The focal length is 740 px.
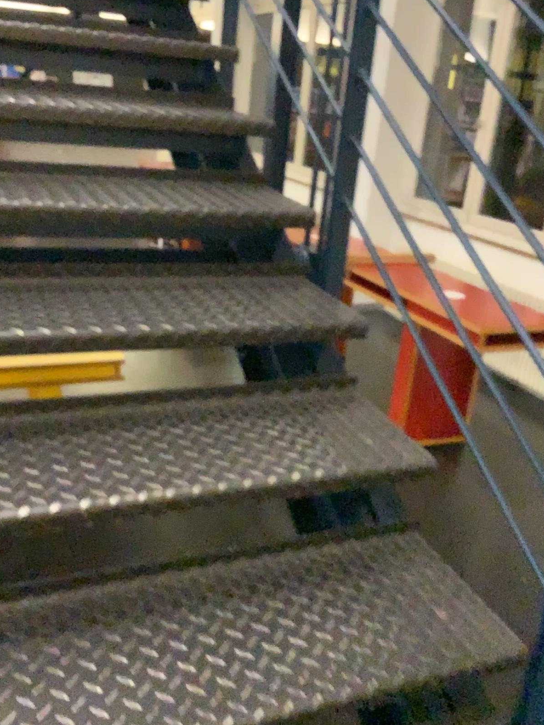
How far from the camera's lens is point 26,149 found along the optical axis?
172cm

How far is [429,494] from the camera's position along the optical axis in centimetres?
359

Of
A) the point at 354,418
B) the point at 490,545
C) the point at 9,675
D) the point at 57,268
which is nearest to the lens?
the point at 9,675

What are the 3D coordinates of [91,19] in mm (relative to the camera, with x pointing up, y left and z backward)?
(1017, 535, -2170)

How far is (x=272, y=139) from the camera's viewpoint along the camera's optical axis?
1952 mm

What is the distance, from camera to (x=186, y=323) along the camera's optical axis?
141 centimetres

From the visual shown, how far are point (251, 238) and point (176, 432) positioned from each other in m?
0.68

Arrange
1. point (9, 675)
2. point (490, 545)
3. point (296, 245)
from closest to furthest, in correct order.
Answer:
point (9, 675) → point (296, 245) → point (490, 545)

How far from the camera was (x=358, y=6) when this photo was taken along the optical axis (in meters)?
1.65

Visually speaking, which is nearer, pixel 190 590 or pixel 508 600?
pixel 190 590

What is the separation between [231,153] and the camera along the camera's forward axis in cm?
192

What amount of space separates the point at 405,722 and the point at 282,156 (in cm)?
138

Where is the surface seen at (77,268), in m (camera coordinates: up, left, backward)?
(0.21, 0.43, -1.64)

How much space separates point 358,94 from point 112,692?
4.44 feet

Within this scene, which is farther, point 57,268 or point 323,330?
point 57,268

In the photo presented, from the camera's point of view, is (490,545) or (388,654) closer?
(388,654)

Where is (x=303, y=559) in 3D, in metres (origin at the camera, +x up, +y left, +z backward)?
(-0.35, -0.06, -1.32)

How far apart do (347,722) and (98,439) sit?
1.97 ft

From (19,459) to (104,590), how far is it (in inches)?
9.8

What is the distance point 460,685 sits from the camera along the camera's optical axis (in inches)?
55.4

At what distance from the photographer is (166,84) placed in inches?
82.8

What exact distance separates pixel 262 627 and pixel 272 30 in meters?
1.60

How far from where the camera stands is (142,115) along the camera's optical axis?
1812 millimetres
